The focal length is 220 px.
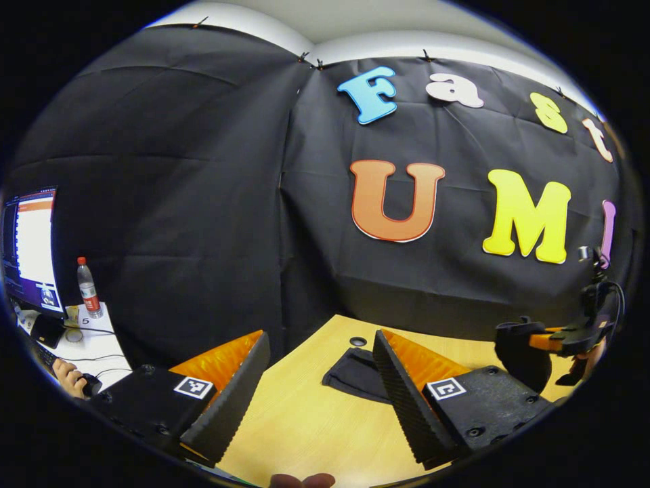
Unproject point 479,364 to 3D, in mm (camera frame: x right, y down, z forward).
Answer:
(438, 388, 404)

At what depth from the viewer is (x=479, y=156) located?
0.504m

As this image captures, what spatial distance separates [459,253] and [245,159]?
31.59 inches

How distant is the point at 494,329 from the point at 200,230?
3.516 ft

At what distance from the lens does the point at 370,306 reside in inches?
28.22

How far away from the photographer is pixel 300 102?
2.507ft

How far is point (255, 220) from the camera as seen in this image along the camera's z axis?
763 mm

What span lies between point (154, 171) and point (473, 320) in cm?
116.3

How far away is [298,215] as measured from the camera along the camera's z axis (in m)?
0.793

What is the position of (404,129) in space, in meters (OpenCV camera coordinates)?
(0.280, -0.464, 0.632)

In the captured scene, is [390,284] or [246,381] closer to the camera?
[246,381]

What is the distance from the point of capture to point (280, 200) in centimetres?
82.3

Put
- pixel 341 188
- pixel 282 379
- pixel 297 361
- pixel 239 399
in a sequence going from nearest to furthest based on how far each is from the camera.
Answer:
pixel 239 399, pixel 282 379, pixel 297 361, pixel 341 188

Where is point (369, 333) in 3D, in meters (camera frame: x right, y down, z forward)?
(0.143, 0.329, 0.635)

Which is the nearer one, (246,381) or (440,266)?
(246,381)

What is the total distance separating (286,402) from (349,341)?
0.311m

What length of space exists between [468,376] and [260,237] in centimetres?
78.7

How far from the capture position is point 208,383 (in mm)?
64

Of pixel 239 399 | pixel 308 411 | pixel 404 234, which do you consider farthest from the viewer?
pixel 404 234

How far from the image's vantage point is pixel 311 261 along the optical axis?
80.8 centimetres

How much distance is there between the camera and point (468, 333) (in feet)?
1.825

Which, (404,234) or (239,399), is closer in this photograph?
(239,399)

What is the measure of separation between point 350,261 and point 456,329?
464mm
